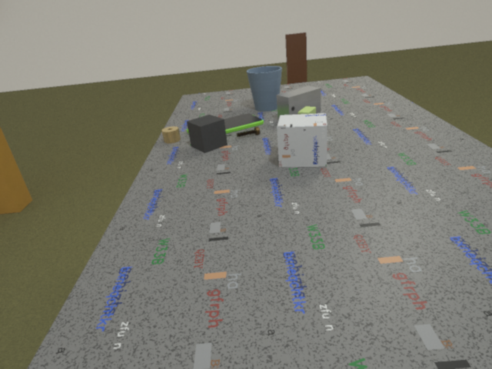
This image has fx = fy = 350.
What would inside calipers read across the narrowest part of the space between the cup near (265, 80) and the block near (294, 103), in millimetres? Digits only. 53
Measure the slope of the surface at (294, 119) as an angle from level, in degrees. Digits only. 0
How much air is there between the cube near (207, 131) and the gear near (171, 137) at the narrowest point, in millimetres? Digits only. 42
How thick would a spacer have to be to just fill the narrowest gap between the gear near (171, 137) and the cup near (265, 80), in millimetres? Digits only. 196
